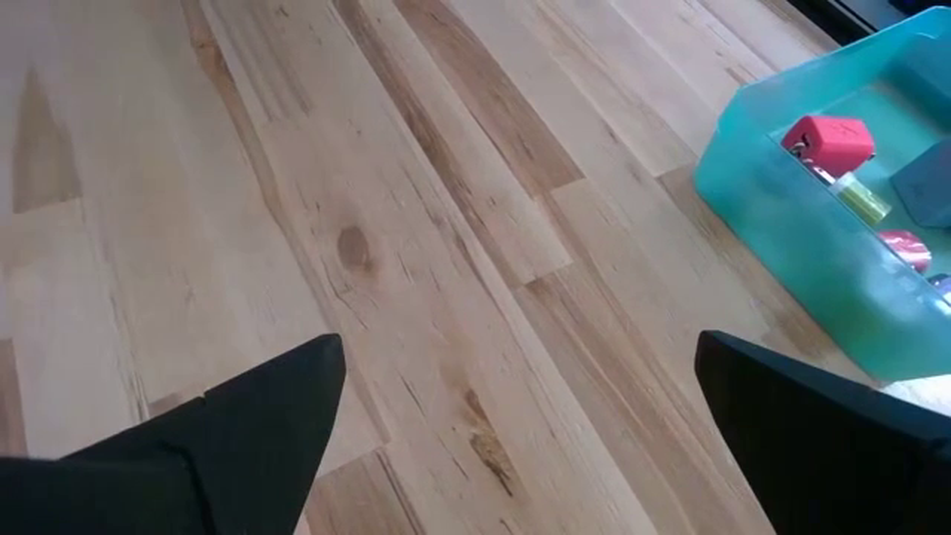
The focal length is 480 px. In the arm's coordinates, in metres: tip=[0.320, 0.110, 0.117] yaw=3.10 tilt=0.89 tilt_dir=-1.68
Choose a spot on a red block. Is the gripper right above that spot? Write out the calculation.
Red block: pixel (829, 140)
Spot straight below the gripper: (483, 449)
Error right in the image: about 0.225 m
Error up in the image: about 0.192 m
Image right, in the arm's axes = (cos(yaw), sin(yaw)) = (cos(3.10), sin(3.10)) = (-0.999, 0.042)
Image up, in the arm's axes = (-sin(yaw), cos(yaw)) = (-0.042, -0.999)
Move = error right * image right + error up * image up = 0.225 * (-0.999, 0.042) + 0.192 * (-0.042, -0.999) = (-0.233, -0.182) m
Goal = tip + move = (0.320, 0.110) + (-0.233, -0.182) = (0.087, -0.072) m
Distance to move = sqrt((-0.233)^2 + (-0.182)^2) = 0.296 m
Lined up (within 0.02 m)? 0.296 >= 0.02, so no
